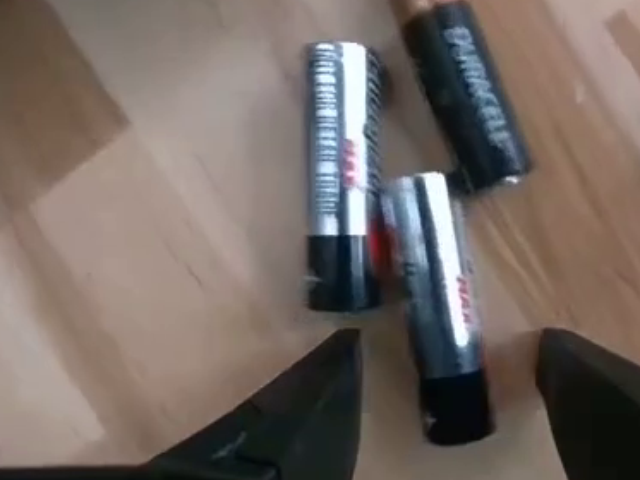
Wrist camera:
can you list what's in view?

there are three batteries on a surface, plus the black gripper fingers at the bottom edge.

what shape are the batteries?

small cylinders

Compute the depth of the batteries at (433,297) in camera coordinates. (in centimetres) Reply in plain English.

In this image, the depth of the batteries at (433,297) is roughly 10 centimeters.

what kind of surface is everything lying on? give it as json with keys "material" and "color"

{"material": "wood", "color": "light brown"}

